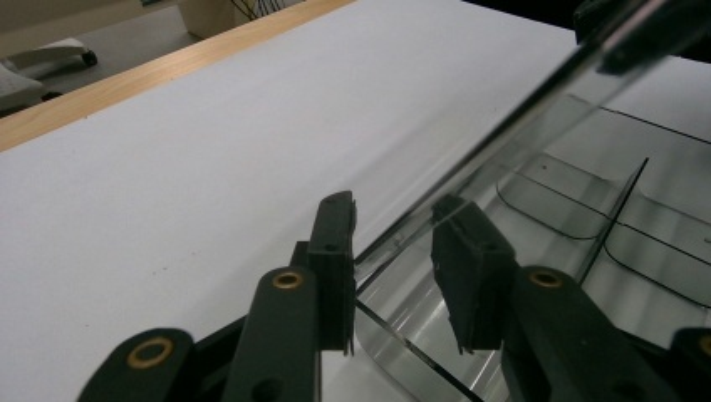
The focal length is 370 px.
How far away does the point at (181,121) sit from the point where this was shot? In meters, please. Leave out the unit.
0.277

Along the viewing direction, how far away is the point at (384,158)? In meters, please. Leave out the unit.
0.245

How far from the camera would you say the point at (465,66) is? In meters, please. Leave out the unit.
0.328

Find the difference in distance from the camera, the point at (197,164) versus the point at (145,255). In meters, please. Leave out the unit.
0.048

